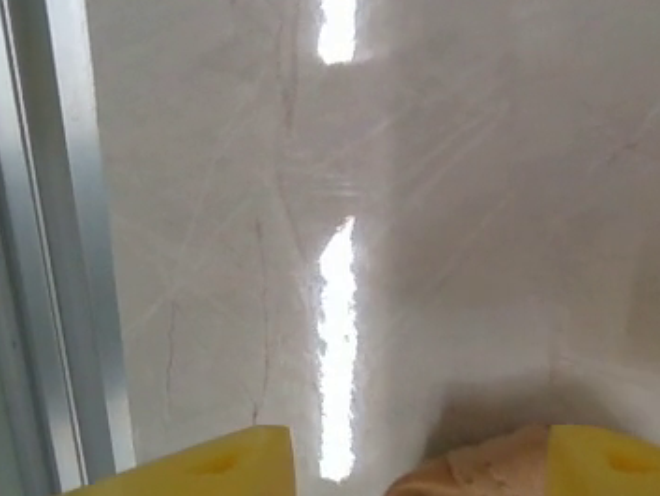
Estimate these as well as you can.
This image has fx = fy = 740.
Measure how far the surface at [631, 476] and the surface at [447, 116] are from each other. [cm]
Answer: 4.9
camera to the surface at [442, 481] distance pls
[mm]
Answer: 111
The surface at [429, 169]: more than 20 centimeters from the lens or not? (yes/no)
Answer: No.
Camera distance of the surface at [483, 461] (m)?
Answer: 0.110
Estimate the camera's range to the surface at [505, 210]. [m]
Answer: 0.098
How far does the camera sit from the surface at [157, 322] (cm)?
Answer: 13.1
